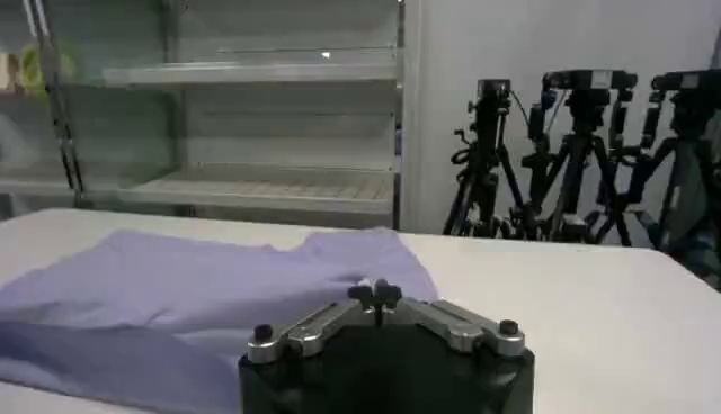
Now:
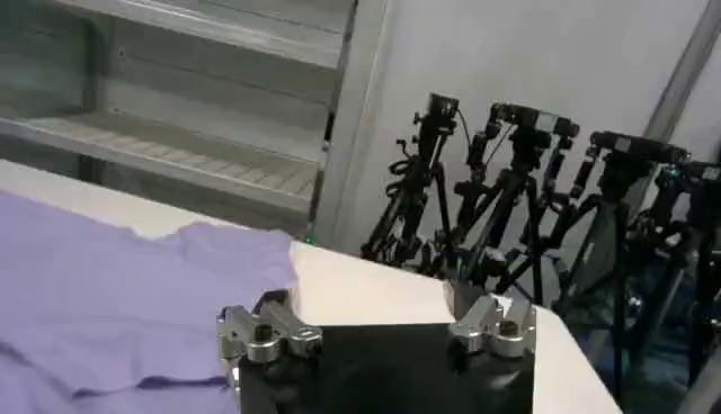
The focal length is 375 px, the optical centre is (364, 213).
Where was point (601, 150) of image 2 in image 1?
[665, 93]
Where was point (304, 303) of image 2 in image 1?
[433, 277]
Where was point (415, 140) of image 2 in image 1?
[472, 127]
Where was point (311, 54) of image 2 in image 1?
[366, 71]
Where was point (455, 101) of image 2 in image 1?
[506, 81]
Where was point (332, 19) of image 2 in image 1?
[371, 37]
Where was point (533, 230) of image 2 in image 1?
[609, 188]
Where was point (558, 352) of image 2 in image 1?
[675, 281]
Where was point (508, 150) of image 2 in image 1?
[567, 115]
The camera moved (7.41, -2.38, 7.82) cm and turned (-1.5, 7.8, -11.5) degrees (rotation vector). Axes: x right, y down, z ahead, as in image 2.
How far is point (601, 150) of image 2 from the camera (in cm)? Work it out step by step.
In image 1: (665, 93)
Lens distortion: small
With the camera's turn undone = (665, 93) rotated by (1.5, -7.8, 11.5) degrees = (607, 146)
Shift in x = 607 - 601 = 6 px, too small to triangulate
Depth: about 114.3 cm
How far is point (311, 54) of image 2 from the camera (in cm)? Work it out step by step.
In image 1: (366, 71)
Lens distortion: small
With the camera's turn undone = (366, 71) rotated by (1.5, -7.8, 11.5) degrees = (345, 57)
Shift in x = 345 - 311 = 34 px
Pixels from centre = 345 - 364 = -19 px
Depth = (focal length * move right - pixels from centre * move ahead) / shift = (375 * 7.41 - (-19) * 7.82) / 34 = (2778.75 - (-148.58)) / 34 = 2927.33 / 34 = 86.1 cm
